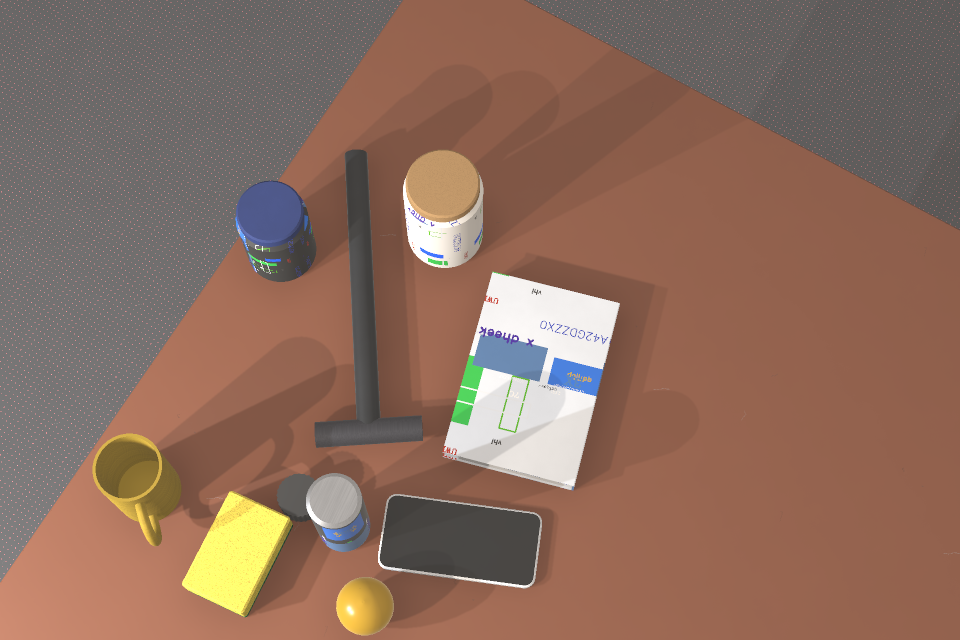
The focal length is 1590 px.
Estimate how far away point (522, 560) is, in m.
1.601
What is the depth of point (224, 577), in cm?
157.0
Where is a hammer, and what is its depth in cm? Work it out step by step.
Location: (364, 330)
Edge pixels: (350, 150), (369, 443)
Size in pixels = √((369 − 350)² + (443 − 150)²) = 294 px
True size ≈ 32.5 cm
Depth = focal length × true size ÷ size in pixels = 1590 × 32.5 ÷ 294 = 175.8 cm
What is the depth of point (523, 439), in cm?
162.6
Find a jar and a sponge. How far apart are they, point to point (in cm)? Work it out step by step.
Jar: at (275, 231), depth ≈ 159.5 cm
Sponge: at (238, 554), depth ≈ 157.7 cm
Gap in the image plane ≈ 32.4 cm
Depth gap = 159.5 − 157.7 = 1.8 cm
Straight-line distance = √(gap in the image plane² + depth gap²) = √(32.4² + 1.8²) = 32.4 cm
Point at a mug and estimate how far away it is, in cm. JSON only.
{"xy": [133, 476], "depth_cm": 163.1}
